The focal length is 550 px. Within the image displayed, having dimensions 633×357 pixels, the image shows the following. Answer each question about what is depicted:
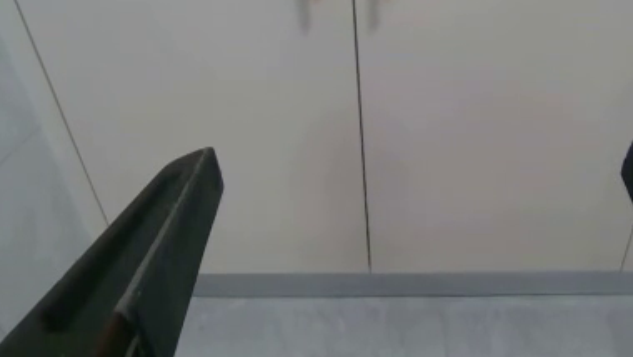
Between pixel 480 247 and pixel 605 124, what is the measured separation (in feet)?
0.887

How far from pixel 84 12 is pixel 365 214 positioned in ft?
1.476

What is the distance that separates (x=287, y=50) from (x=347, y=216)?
27.3 centimetres

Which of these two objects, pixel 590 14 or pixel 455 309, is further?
pixel 455 309

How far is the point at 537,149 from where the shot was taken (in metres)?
0.726

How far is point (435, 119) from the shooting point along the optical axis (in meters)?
0.716

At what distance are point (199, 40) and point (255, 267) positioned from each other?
0.384 m

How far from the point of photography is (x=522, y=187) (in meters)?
0.766

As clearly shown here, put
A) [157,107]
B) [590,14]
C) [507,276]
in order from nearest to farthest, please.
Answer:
[590,14] → [157,107] → [507,276]

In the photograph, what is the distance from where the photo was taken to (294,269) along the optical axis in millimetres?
902

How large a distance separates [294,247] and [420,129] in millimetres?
290

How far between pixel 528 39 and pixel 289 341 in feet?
2.024

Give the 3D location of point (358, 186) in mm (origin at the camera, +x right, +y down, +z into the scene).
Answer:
(63, 11, 794)

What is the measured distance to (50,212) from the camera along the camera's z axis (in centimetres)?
78.8

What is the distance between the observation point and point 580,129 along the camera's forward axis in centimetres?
69.9

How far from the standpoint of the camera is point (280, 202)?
822mm

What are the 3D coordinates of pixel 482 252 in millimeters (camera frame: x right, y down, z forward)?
(266, 119, 847)

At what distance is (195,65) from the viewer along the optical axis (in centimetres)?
70.3

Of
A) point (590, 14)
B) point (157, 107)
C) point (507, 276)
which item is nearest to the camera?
point (590, 14)

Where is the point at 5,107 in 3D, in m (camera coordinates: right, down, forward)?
(-0.373, -0.085, 0.707)

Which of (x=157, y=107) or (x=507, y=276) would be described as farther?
(x=507, y=276)

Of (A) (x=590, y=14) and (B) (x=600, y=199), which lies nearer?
(A) (x=590, y=14)

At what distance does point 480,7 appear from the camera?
623 millimetres
